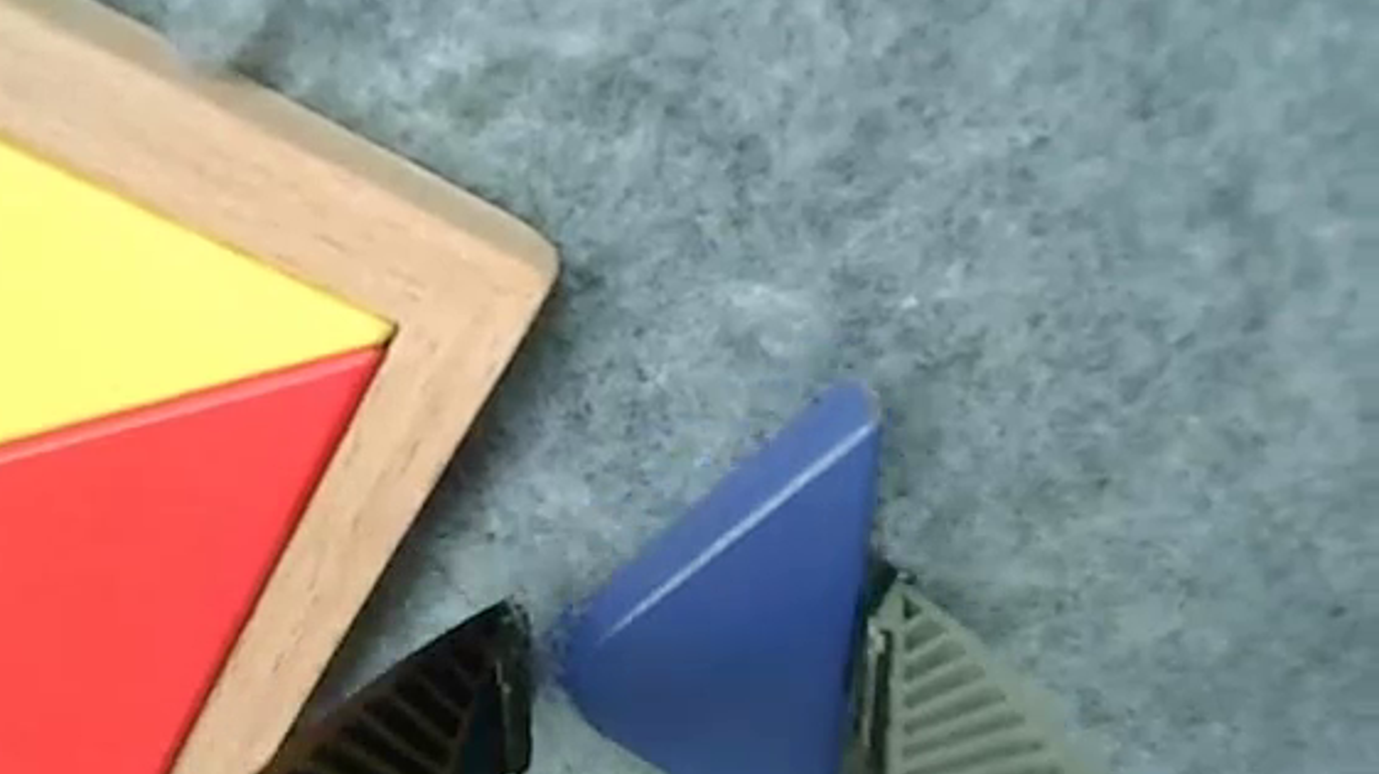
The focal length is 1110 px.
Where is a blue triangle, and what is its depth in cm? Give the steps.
Pixel: (741, 590)
Opposite edges: (597, 591), (853, 626)
Apparent span = √((853 - 597)² + (626 - 591)²) = 258 px
Actual span ≈ 2.7 cm
Distance from the camera = focal length × actual span / apparent span = 1110 × 2.7 / 258 = 11.6 cm
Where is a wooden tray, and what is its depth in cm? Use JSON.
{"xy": [458, 296], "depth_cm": 9.4}
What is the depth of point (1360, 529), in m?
0.118
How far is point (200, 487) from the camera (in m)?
0.102
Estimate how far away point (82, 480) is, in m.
0.101
